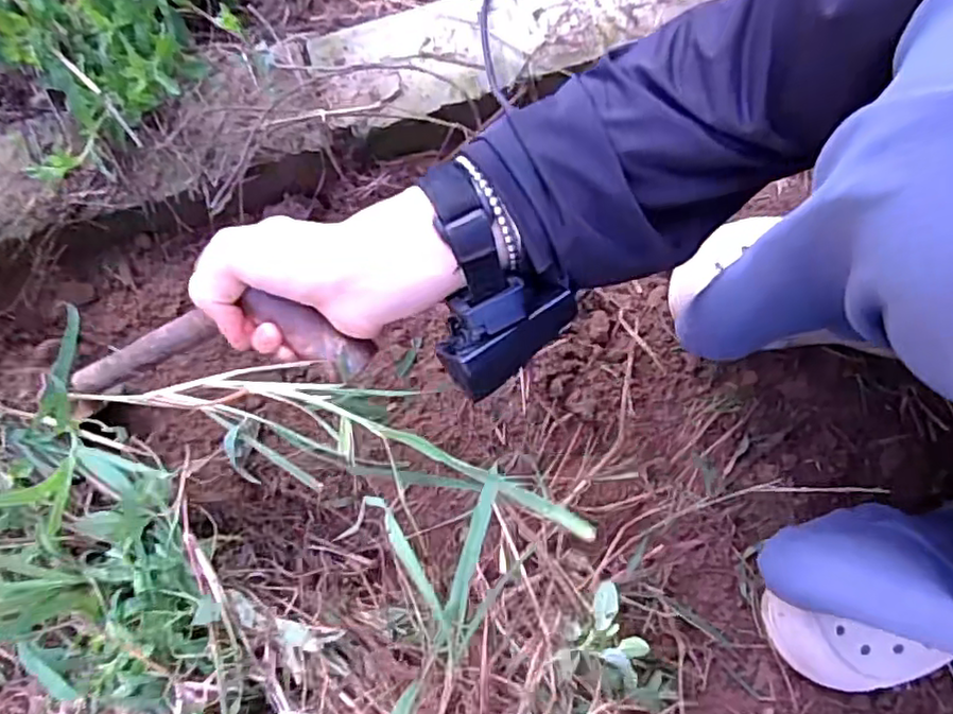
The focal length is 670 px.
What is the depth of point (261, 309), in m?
0.362
